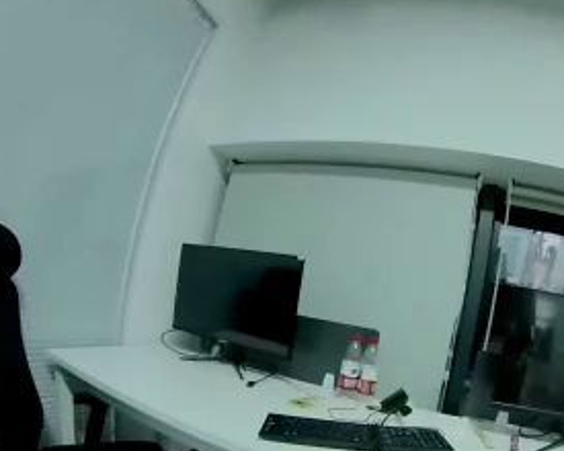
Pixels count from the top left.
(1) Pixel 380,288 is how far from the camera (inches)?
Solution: 47.6 inches
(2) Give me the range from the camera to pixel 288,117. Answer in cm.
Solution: 152.9 centimetres
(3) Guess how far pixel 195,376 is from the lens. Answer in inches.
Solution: 38.0 inches
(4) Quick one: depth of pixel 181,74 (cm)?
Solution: 153.2 centimetres
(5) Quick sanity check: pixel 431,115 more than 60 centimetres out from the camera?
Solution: yes
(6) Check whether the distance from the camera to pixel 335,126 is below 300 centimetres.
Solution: yes
